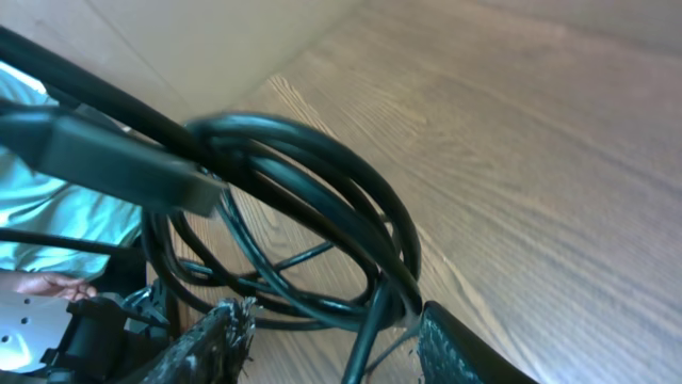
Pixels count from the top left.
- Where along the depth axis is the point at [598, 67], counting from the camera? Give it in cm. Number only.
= 45.1
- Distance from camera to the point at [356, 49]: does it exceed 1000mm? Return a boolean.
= false
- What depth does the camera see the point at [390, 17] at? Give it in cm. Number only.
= 77.5
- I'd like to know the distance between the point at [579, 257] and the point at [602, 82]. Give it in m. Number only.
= 0.248
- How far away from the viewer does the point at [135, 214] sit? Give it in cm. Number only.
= 77.5
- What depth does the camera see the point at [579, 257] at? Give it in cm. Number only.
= 33.4
